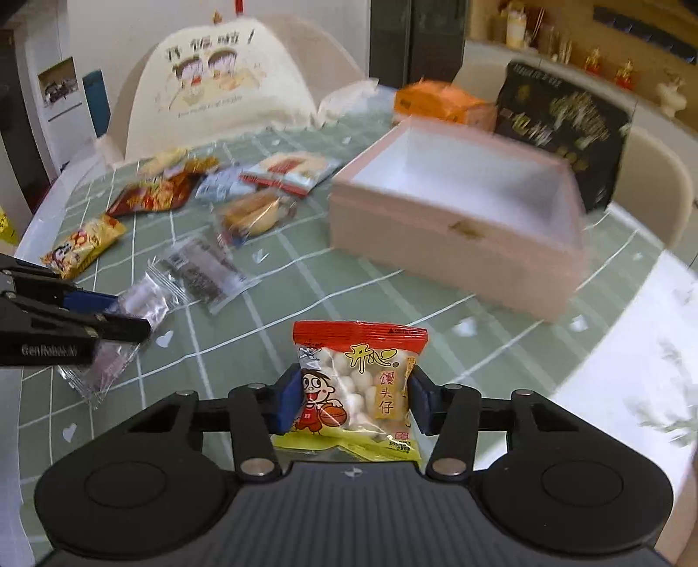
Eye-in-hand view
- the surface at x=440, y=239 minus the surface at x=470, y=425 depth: 148mm.
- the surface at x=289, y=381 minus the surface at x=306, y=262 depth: -149mm.
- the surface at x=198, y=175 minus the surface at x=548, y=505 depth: 326mm.
